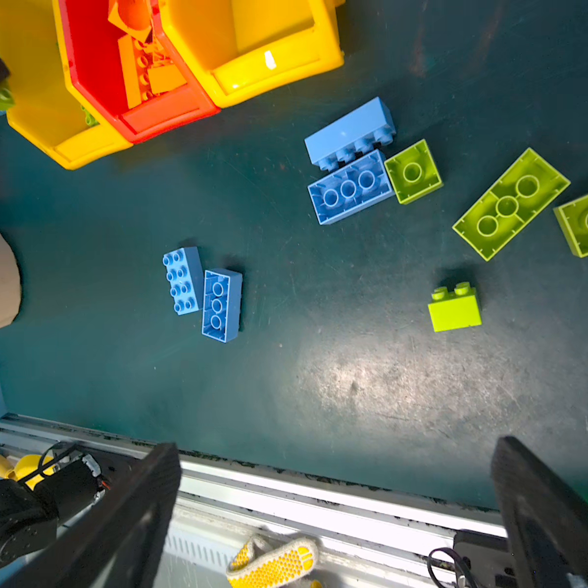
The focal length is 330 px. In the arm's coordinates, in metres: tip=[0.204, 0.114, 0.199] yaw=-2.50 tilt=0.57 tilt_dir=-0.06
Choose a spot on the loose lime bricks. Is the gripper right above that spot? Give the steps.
Loose lime bricks: at (511, 204)
Where the gripper would land: (423, 313)
Error right in the image ≈ 0.055 m
Error up in the image ≈ 0.077 m
Image right, in the arm's axes = (cos(yaw), sin(yaw)) = (cos(-2.50), sin(-2.50)) = (-0.801, -0.598)
Image up, in the arm's axes = (-sin(yaw), cos(yaw)) = (0.598, -0.801)
Move = error right × image right + error up × image up = 0.055 × (-0.801, -0.598) + 0.077 × (0.598, -0.801) = (0.002, -0.095) m
New position = tip + move = (0.204, 0.114) + (0.002, -0.095) = (0.206, 0.019) m
Distance to move = √(0.002² + (-0.095)²) = 0.095 m
Lined up (within 0.02 m)? 0.095 ≥ 0.02, so no
